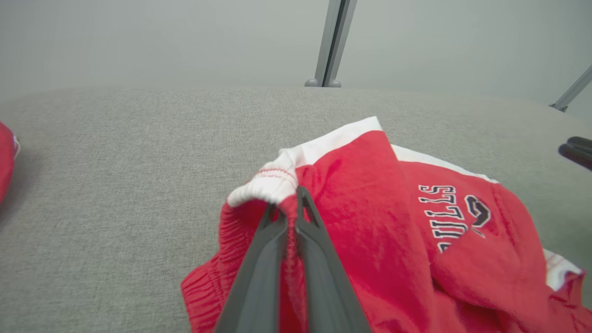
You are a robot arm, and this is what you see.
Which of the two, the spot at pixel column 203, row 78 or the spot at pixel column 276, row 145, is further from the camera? spot at pixel column 203, row 78
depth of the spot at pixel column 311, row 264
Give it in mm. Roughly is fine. 68
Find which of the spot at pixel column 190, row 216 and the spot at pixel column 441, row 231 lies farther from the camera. spot at pixel column 190, row 216
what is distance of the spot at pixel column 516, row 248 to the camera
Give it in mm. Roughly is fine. 139
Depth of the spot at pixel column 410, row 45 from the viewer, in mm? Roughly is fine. 643
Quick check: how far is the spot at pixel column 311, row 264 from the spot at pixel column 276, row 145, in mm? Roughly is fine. 177
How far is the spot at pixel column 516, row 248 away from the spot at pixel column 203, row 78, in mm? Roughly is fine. 699
